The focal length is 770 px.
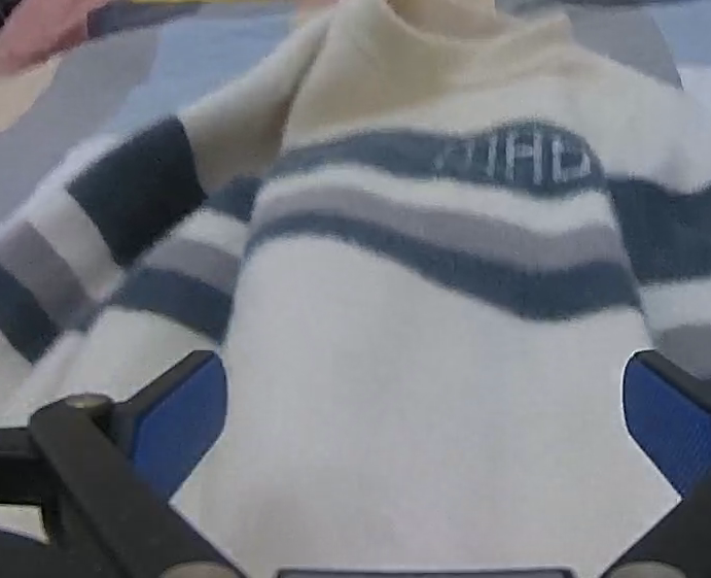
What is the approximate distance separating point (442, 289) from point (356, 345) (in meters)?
0.047

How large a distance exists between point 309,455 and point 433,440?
4.8cm

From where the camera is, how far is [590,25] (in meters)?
0.713

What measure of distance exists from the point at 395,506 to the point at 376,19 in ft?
1.186

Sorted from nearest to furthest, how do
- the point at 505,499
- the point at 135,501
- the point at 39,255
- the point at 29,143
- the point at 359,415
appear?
the point at 135,501 → the point at 505,499 → the point at 359,415 → the point at 39,255 → the point at 29,143

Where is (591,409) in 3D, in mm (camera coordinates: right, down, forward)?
(85, 45, 269)

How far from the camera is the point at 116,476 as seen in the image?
0.259 feet

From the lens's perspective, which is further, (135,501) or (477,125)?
(477,125)

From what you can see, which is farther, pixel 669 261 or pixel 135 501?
pixel 669 261

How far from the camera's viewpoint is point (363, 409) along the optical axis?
0.299 metres

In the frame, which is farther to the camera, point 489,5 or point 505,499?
point 489,5

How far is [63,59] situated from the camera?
3.171 feet

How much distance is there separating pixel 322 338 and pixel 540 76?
12.80 inches

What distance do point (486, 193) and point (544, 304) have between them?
3.87 inches

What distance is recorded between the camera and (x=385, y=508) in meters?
0.263

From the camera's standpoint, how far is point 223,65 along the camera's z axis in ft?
2.733

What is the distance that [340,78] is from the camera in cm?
52.6

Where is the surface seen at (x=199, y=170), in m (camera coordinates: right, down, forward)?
(-0.107, -0.078, 0.507)

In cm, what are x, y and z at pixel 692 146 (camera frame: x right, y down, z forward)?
(20.8, -8.4, 43.4)

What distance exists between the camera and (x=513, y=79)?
56.2 centimetres

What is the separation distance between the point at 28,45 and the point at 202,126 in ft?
2.235

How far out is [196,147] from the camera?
507 millimetres

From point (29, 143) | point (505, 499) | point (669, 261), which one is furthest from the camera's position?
point (29, 143)
